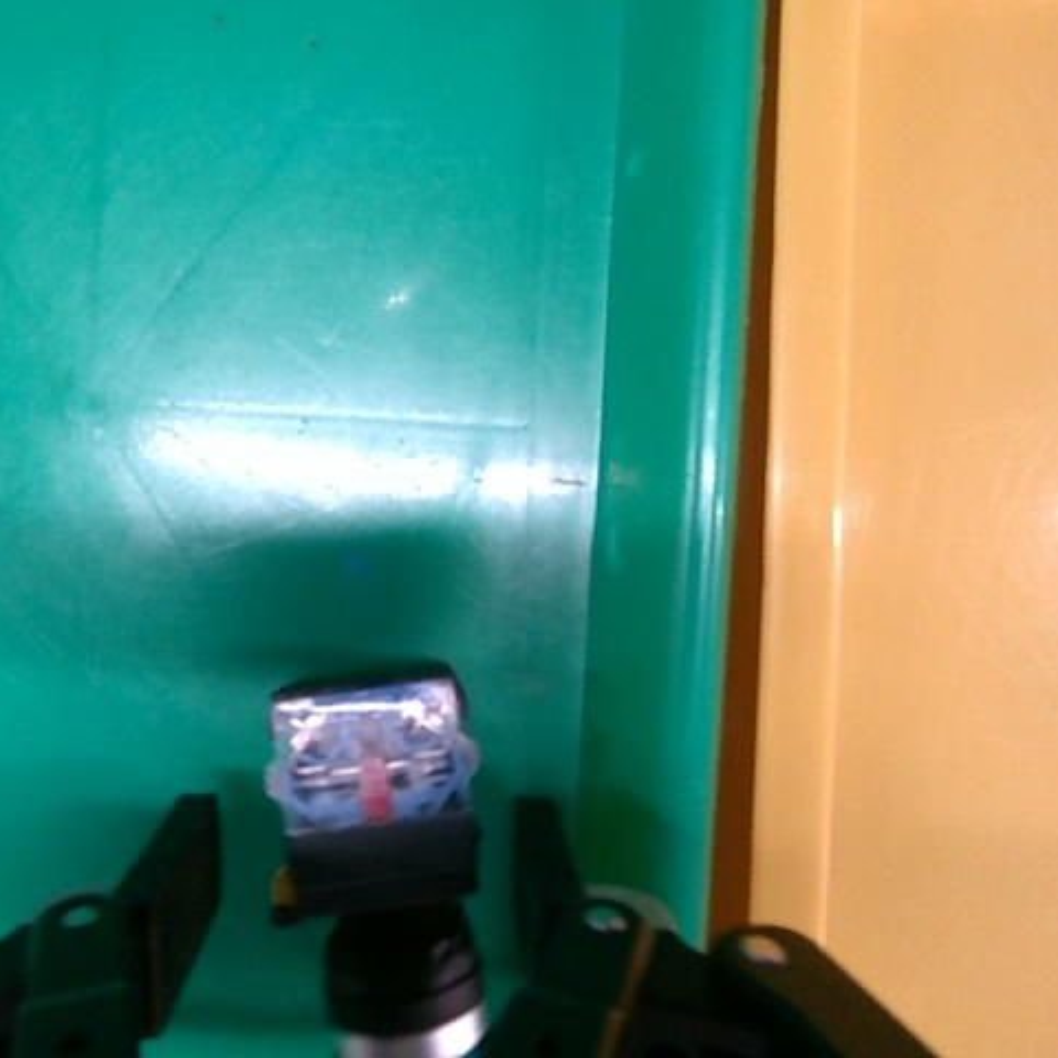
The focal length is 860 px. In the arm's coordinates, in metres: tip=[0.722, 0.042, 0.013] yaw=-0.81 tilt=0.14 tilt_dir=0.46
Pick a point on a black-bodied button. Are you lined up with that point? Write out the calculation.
Black-bodied button: at (371, 781)
Where the gripper would land: (370, 843)
Offset right in the picture ≈ 0.001 m
Offset up in the picture ≈ 0.017 m
Picture right, in the arm's axes = (cos(yaw), sin(yaw)) = (cos(-0.81), sin(-0.81)) = (0.689, -0.724)
Picture up, in the arm's axes = (-sin(yaw), cos(yaw)) = (0.724, 0.689)
Move = offset right × picture right + offset up × picture up = 0.001 × (0.689, -0.724) + 0.017 × (0.724, 0.689) = (0.013, 0.011) m
Target = tip + move = (0.722, 0.042) + (0.013, 0.011) = (0.735, 0.053) m
Distance to move = √(0.013² + 0.011²) = 0.017 m
Lined up (within 0.02 m)? 0.017 < 0.02, so yes
